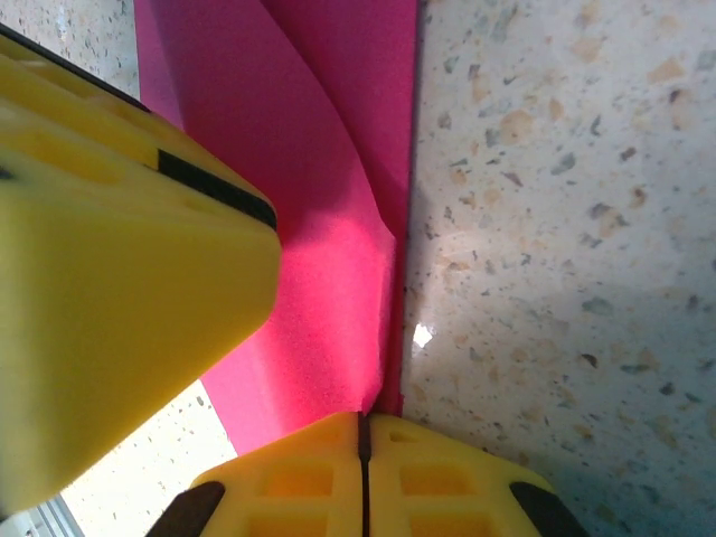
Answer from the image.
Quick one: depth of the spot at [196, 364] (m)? 0.057
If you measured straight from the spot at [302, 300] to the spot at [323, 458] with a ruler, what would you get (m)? 0.037
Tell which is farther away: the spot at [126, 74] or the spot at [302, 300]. spot at [126, 74]
